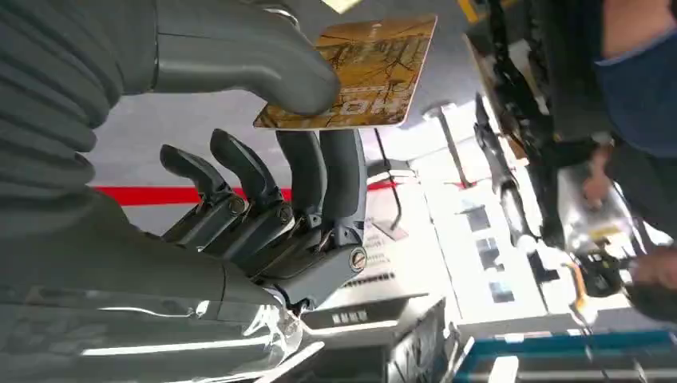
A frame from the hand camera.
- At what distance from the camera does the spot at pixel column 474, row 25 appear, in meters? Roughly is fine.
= 2.4
